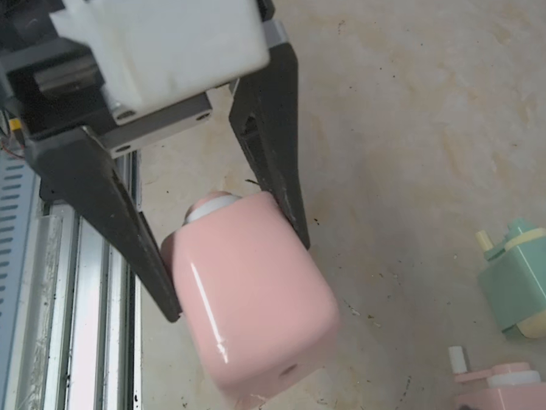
Roughly how much farther back than the spot at (248,236) is the spot at (377,183) in cm? Leave out the unit. 26.6
The spot at (464,351) and the spot at (42,58): distance in cm? Leave out the unit. 36.8
Where along the depth axis is the spot at (464,351), counting from the camera in cm? Leave out the unit. 35.7
Report the depth value at the spot at (498,278). [cm] Leave out the unit. 34.5
For this image, determine the depth of the spot at (386,367). [cm] Leave out the unit. 35.1
Quick one: the spot at (411,164) nearer the lens than the spot at (42,58)? Return a boolean. false
Give me the direct distance from the spot at (377,183) to the spot at (498,278). [cm] Leave out the unit. 14.0
